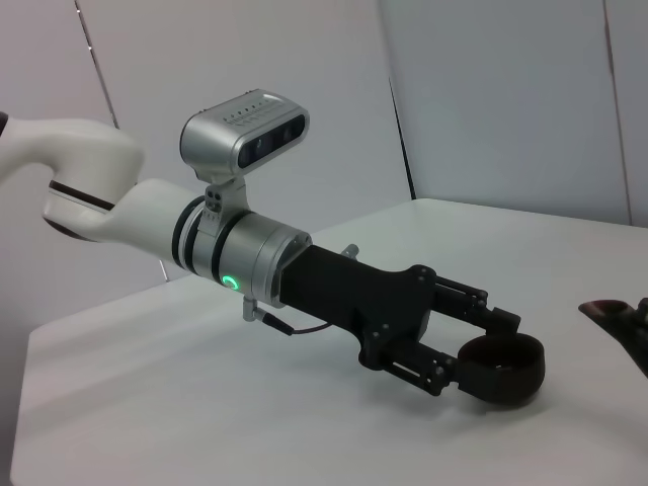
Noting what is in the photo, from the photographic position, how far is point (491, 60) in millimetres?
737

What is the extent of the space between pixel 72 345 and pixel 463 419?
0.48 meters

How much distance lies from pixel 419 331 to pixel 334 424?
3.55 inches

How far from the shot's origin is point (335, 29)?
34.51 inches

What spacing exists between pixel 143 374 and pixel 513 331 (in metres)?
0.34

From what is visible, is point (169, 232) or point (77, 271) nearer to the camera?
point (169, 232)

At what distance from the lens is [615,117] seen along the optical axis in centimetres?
62.2

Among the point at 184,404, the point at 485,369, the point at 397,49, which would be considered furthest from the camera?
the point at 397,49

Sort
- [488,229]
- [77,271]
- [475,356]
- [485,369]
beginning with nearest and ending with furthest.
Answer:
1. [485,369]
2. [475,356]
3. [488,229]
4. [77,271]

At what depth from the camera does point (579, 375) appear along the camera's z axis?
39.8cm

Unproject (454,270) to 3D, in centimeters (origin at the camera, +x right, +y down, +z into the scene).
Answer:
(12.7, 2.7, 63.1)

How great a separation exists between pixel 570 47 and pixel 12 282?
70.7 cm

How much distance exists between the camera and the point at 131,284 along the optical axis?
838 millimetres

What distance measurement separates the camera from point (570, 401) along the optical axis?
0.37 m

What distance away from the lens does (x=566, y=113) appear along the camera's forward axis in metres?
0.67

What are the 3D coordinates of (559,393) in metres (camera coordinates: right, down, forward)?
(0.142, 0.093, 0.384)

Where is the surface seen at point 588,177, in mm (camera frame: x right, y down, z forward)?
(282, -73, 677)

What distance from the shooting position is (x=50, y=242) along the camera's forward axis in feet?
2.58

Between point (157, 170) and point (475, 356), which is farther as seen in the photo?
point (157, 170)

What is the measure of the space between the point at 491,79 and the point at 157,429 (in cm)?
55.0

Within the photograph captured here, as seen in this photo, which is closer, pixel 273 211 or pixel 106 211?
pixel 106 211

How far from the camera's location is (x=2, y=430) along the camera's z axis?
2.580ft

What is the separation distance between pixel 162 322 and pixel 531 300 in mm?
401
